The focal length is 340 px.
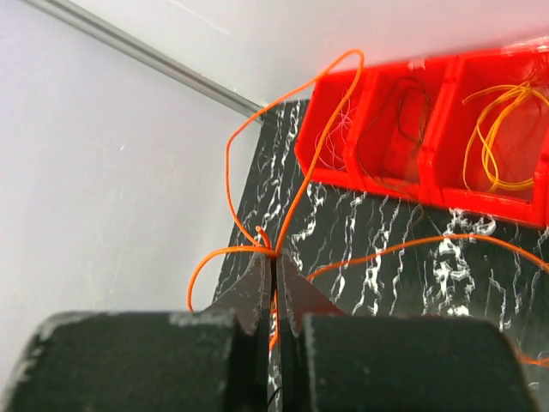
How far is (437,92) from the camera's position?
1.561 ft

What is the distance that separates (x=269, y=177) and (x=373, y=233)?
11.89 inches

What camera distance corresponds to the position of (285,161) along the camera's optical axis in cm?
72.0

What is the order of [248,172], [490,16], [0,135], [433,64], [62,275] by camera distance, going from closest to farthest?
[490,16] < [433,64] < [0,135] < [62,275] < [248,172]

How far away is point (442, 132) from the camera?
395 millimetres

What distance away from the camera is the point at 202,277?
85.2 centimetres

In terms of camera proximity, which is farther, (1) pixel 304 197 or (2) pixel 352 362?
(1) pixel 304 197

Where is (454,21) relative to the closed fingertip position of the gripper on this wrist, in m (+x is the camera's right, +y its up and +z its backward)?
(0.198, 0.230, -0.221)

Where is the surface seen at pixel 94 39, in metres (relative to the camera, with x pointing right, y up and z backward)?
(-0.343, 0.320, -0.622)

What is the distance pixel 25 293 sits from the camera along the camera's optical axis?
24.56 inches

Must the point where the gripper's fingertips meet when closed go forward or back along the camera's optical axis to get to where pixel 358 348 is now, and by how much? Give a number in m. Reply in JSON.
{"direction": "back", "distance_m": 0.117}

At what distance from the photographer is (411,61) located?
449mm

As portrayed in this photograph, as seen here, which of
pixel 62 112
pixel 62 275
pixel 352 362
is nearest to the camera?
pixel 352 362

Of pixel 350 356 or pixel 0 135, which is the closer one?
pixel 350 356

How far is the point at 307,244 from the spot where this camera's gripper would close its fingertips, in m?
0.474

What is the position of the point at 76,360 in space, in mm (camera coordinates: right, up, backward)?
(-19, -14, -31)

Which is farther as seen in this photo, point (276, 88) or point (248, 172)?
point (248, 172)

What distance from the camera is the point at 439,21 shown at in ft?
1.238

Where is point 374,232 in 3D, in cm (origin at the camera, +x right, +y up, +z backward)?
(15.0, -3.5, -52.0)

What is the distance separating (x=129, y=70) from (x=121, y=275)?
0.427m

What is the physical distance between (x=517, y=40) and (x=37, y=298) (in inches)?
33.37

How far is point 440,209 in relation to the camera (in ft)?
1.488

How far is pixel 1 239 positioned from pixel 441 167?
28.36 inches

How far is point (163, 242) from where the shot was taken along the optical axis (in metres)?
0.773

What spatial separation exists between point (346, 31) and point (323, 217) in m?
0.299

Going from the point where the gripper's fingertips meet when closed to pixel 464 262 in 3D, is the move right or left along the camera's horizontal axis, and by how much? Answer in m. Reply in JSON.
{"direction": "right", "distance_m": 0.235}

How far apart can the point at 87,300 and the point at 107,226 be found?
6.32 inches
